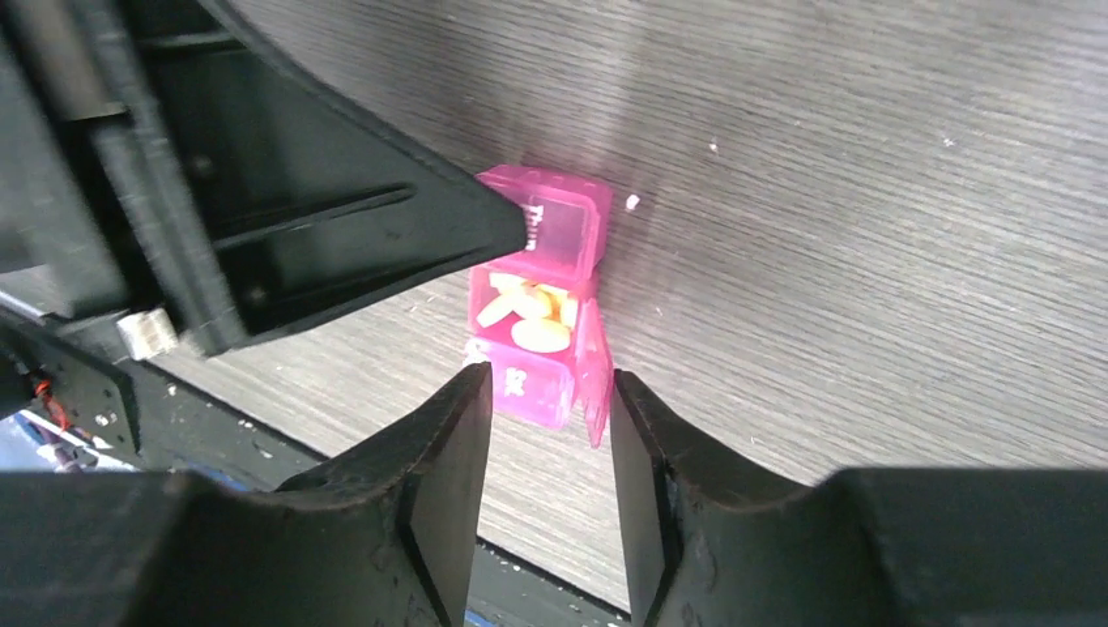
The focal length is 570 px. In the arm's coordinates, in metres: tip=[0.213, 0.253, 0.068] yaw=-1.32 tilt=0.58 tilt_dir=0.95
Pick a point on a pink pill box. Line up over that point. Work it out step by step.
Pink pill box: pixel (552, 382)
Spot straight below the gripper: (591, 324)
Offset right in the image ≈ -0.012 m
Offset up in the image ≈ -0.023 m
Image right, in the arm's axes = (cos(yaw), sin(yaw)) = (cos(-1.32), sin(-1.32)) = (0.248, -0.969)
Image up, in the arm's axes = (-sin(yaw), cos(yaw)) = (0.969, 0.248)
Move = offset right × image right + offset up × image up = -0.012 × (0.248, -0.969) + (-0.023) × (0.969, 0.248) = (-0.025, 0.006) m
New position = tip + move = (0.213, 0.253) + (-0.025, 0.006) = (0.188, 0.259) m
Distance to move = √((-0.025)² + 0.006²) = 0.026 m
Lined up before moving (within 0.02 m)? 0.026 ≥ 0.02, so no
